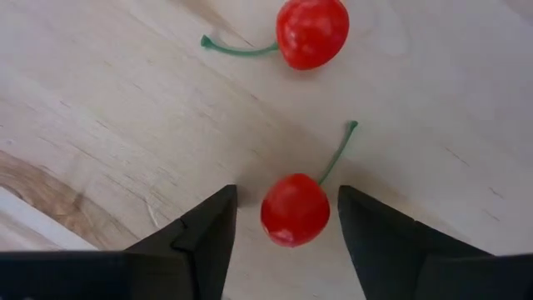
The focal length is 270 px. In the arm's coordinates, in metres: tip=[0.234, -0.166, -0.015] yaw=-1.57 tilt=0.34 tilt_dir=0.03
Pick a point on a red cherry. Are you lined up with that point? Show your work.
Red cherry: at (295, 207)
Going straight down, the gripper lands at: (293, 199)
Offset right in the picture ≈ -0.001 m
Offset up in the picture ≈ 0.001 m
Picture right, in the arm's axes = (cos(yaw), sin(yaw)) = (cos(-1.57), sin(-1.57)) = (0.001, -1.000)
Picture up, in the arm's axes = (-sin(yaw), cos(yaw)) = (1.000, 0.001)
Move = offset right × picture right + offset up × picture up = -0.001 × (0.001, -1.000) + 0.001 × (1.000, 0.001) = (0.001, 0.001) m
Goal = tip + move = (0.234, -0.166) + (0.001, 0.001) = (0.235, -0.165) m
Length of the move = √(0.001² + 0.001²) = 0.001 m
Lined up (within 0.02 m)? 0.001 < 0.02, so yes
